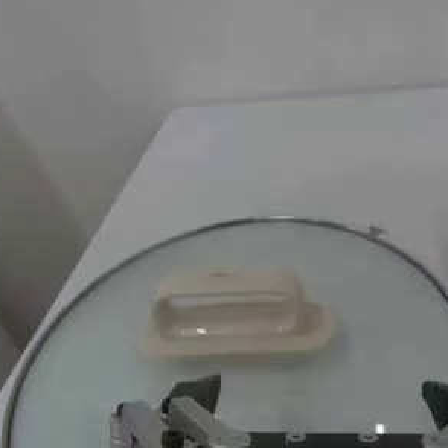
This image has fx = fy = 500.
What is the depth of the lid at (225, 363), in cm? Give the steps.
Actual span ≈ 28.6 cm
Endpoints: (6, 446), (438, 283)
Span in pixels = √((438 - 6)² + (446 - 283)²) = 462 px
Depth = focal length · actual span / span in pixels = 500 · 28.6 / 462 = 31.0 cm
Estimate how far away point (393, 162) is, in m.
0.477
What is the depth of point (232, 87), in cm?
61.0
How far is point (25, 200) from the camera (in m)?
0.724
